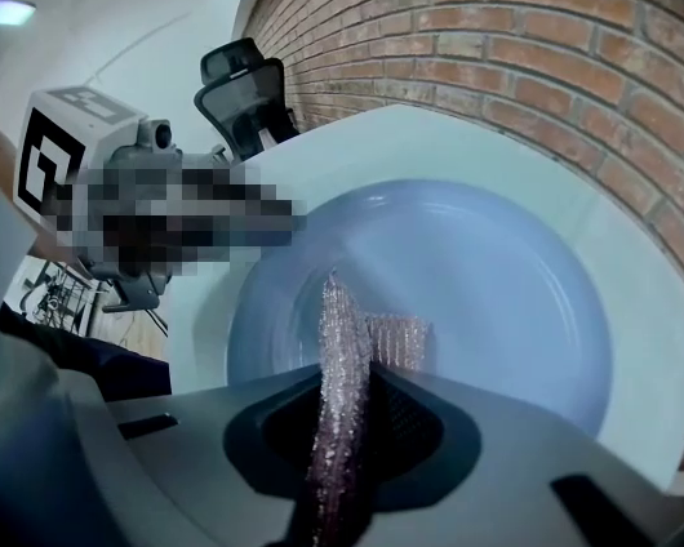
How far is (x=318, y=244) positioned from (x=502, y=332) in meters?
0.15

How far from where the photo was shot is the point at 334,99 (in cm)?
66.9

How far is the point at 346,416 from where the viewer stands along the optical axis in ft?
0.22

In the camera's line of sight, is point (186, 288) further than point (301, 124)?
No

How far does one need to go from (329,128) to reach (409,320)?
0.44 m

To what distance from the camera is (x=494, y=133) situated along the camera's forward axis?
0.846ft

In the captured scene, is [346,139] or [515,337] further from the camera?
[346,139]

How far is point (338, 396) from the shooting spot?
0.07 metres

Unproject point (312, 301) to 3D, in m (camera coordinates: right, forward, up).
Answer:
(-0.022, 0.150, -0.021)

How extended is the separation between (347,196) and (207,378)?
7.77 inches

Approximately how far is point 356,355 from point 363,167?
0.825 ft

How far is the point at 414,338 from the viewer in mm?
123

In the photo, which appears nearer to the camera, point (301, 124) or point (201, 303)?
point (201, 303)

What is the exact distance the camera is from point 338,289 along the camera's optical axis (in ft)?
0.36

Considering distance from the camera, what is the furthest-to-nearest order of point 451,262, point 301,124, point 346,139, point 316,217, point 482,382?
point 301,124 > point 346,139 > point 316,217 > point 451,262 > point 482,382

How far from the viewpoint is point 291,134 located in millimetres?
1150

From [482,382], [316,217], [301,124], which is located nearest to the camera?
[482,382]

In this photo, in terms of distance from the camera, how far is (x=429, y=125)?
30.4 cm

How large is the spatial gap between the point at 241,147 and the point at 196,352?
128.8 centimetres

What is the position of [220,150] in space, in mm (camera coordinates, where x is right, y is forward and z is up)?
(-838, 1093, 825)

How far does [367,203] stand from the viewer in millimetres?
171

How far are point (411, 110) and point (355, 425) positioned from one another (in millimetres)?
573

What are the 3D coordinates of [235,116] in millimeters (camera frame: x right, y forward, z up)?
(-606, 849, 862)
